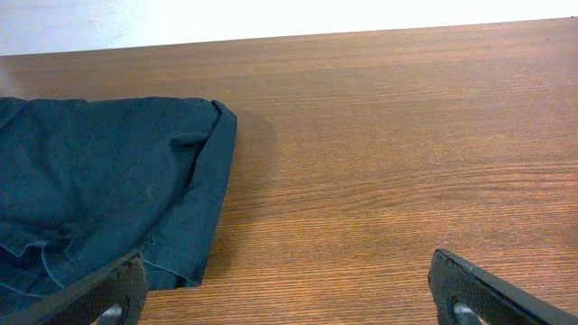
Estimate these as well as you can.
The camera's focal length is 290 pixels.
> Along the approach vector, what's the offset from the TCP to the navy garment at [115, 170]?
Options: 367 mm | 168 mm | 800 mm | 77 mm
168 mm
> Which way is the navy garment from the gripper, left or right?
Options: left | right
left
